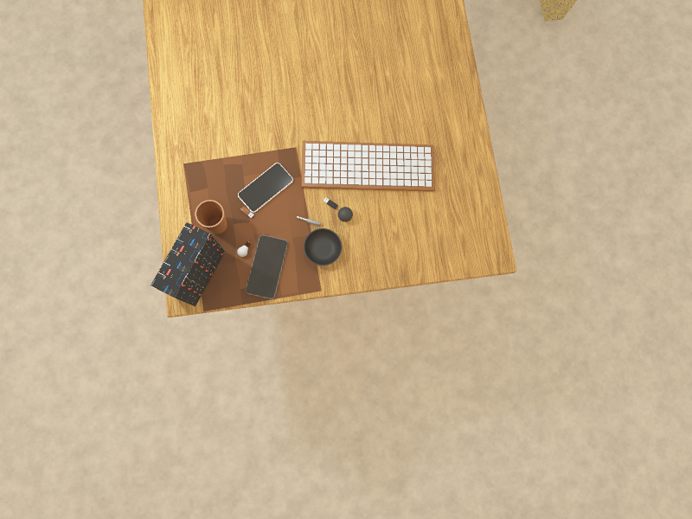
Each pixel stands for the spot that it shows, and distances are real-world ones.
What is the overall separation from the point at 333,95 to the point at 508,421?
62.39 inches

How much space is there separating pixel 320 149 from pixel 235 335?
1.117m

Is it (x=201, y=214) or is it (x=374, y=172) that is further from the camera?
(x=374, y=172)

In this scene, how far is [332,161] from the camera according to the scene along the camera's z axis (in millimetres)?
1376

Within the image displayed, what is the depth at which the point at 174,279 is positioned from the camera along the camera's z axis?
1.109 m

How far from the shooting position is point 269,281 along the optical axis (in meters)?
1.315

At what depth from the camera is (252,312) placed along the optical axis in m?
2.238

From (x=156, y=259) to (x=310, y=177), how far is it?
1.173 metres

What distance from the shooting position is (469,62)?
1.479 m

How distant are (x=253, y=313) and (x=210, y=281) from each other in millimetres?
944

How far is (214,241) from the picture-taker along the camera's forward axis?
47.00 inches

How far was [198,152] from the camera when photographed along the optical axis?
137.5 centimetres

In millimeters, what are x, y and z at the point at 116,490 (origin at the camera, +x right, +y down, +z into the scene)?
(-923, 930, 2072)

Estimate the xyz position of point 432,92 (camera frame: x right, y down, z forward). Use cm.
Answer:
(24.3, -47.2, 145.4)

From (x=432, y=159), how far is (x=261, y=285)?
568 millimetres

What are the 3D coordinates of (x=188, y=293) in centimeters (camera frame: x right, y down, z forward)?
(-36.2, 7.8, 118.2)

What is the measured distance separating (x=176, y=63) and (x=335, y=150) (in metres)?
0.500

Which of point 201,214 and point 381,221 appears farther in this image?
point 381,221

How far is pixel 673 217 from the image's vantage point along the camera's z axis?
245.6cm

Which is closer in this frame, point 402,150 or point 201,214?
point 201,214

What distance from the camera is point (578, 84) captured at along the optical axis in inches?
100.41
